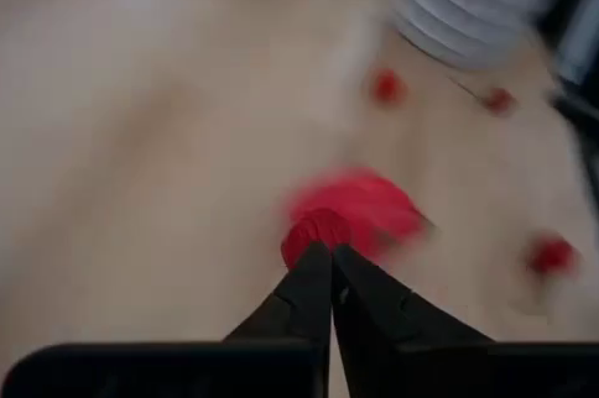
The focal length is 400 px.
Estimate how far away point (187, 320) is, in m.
0.181
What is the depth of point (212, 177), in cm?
23.3
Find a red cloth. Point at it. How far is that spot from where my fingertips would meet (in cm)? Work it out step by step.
Where the fingertips would meet: at (329, 265), depth: about 11.0 cm
Red cloth: at (354, 210), depth: about 19.3 cm
Ahead = object depth - fingertip depth = 19.3 - 11.0 = 8.3 cm
Right of the fingertips: about 2.0 cm
Down from the fingertips: about -1.2 cm
Distance = sqrt(ahead^2 + right^2 + down^2) = sqrt(8.3^2 + 2.0^2 + (-1.2)^2) = 8.6 cm
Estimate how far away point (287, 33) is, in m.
0.349
